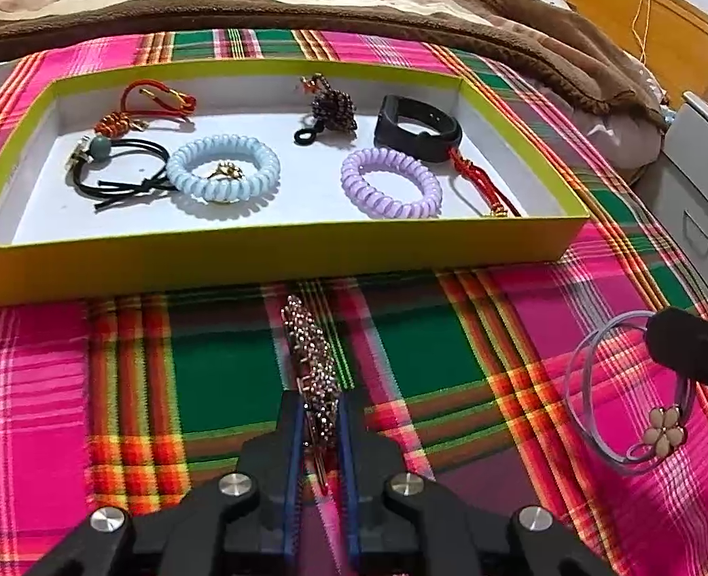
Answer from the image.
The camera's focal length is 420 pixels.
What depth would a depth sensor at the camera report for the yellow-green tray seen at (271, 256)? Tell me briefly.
5.7 inches or so.
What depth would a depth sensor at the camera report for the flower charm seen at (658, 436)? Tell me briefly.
4.1 inches or so.
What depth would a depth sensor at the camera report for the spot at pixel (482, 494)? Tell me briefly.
4.9 inches or so.
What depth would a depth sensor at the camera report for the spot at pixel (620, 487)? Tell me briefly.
5.2 inches or so.
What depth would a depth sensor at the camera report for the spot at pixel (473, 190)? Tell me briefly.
9.1 inches or so.
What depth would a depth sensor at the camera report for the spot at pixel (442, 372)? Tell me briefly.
6.0 inches or so.
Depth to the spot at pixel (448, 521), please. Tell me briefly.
Close to 2.7 inches.
